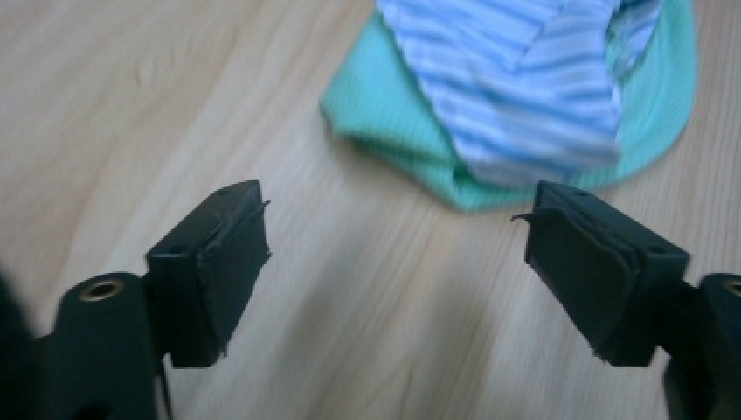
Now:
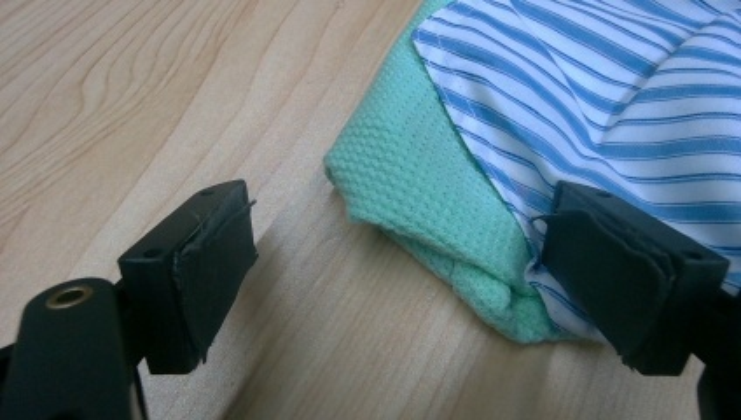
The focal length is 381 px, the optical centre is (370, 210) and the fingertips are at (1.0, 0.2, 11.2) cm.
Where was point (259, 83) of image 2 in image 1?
[268, 60]
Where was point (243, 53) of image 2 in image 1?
[255, 40]
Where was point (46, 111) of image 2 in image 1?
[112, 87]
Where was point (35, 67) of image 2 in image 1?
[100, 58]
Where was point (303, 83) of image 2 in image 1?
[301, 57]
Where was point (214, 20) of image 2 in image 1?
[230, 16]
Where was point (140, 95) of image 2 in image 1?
[182, 71]
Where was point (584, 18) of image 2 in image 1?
out of view
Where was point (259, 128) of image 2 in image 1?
[272, 89]
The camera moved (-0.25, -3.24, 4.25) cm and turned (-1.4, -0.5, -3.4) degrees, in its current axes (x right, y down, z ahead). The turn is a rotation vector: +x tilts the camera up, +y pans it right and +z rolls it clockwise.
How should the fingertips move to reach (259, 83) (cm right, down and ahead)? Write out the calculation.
Same point in image 1: (268, 60)
Lens distortion: small
Without the rotation = (268, 60) rotated by (1.4, 0.5, 3.4) degrees = (280, 44)
Parallax in y = 44 - 83 = -39 px
Pixels from centre = 44 - 210 = -166 px
Depth = (focal length · move down - pixels from centre · move ahead) / parallax = (381 · (-3.24) - (-166) · 4.25) / (-39) = (-1234.44 - (-705.5)) / (-39) = -528.94 / (-39) = 13.6 cm
Right of the camera = (x - centre x) · depth / focal length = (259 - 370) · 13.6 / 381 = -4.0 cm
Down from the camera = (y - centre y) · depth / focal length = (83 - 210) · 13.6 / 381 = -4.5 cm
From the fingertips = (right, down, depth) - fingertips = (-4.0, -4.5, 13.6) - (1.0, 0.2, 11.2) = (-5.0, -4.7, 2.4) cm
Would the fingertips close on that exact spot? no
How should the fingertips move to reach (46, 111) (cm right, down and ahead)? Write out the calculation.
Same point in image 1: (112, 87)
Lens distortion: small
Without the rotation = (112, 87) rotated by (1.4, 0.5, 3.4) degrees = (123, 62)
Parallax in x = 123 - 46 = 77 px
Pixels from centre = 123 - 370 = -247 px
Depth = (focal length · move right - pixels from centre · move ahead) / parallax = (381 · (-0.25) - (-247) · 4.25) / 77 = (-95.25 - (-1049.75)) / 77 = 954.5 / 77 = 12.4 cm
Right of the camera ≈ -10.7 cm
Down from the camera ≈ -3.3 cm
From the fingertips = (right, down, depth) - fingertips = (-10.7, -3.3, 12.4) - (1.0, 0.2, 11.2) = (-11.7, -3.5, 1.2) cm
Would the fingertips close on that exact spot? no
